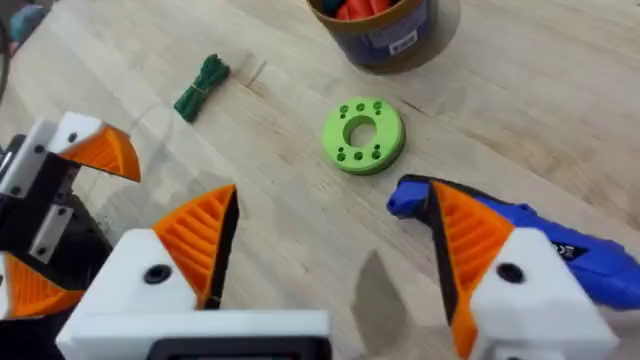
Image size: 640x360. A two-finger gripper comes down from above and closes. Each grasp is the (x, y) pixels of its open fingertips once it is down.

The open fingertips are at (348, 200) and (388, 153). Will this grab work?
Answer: No

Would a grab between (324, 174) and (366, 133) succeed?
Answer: Yes

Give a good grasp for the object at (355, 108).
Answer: [[366, 136], [405, 109]]

